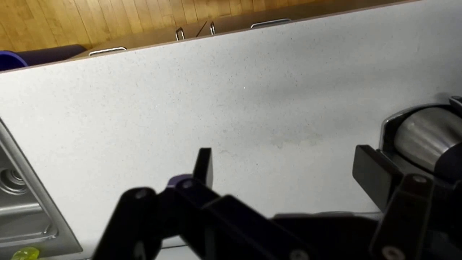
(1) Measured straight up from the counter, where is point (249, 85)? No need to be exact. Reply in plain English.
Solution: Measured up from the counter, point (249, 85) is at 0 cm.
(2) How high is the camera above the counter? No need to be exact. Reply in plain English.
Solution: The lens's height over the counter is 60 cm.
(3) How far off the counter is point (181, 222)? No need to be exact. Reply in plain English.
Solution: Relative to the counter, the height of point (181, 222) is 52 cm.
